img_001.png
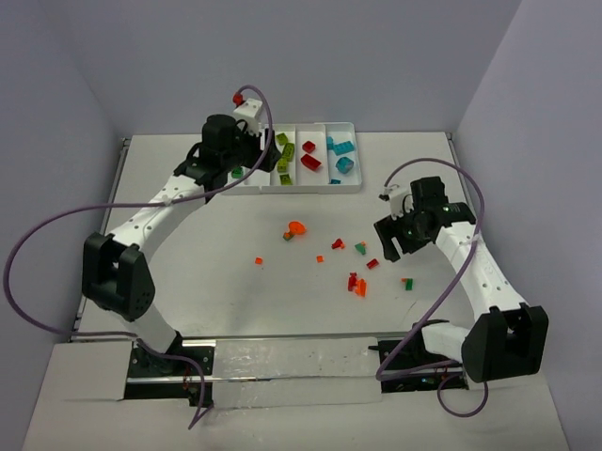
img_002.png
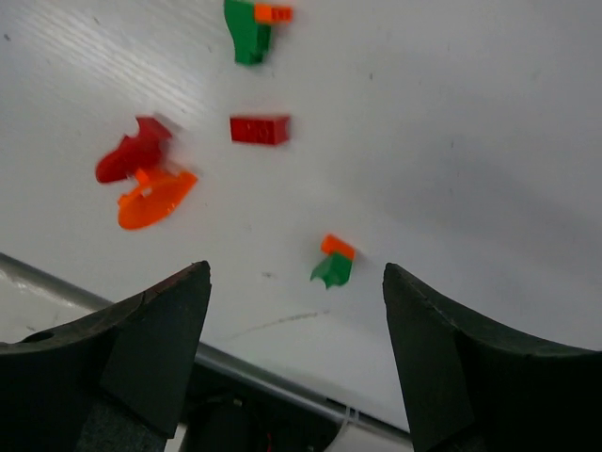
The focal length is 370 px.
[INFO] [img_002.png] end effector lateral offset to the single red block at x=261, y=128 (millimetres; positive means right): -23
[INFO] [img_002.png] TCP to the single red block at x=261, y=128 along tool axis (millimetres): 101
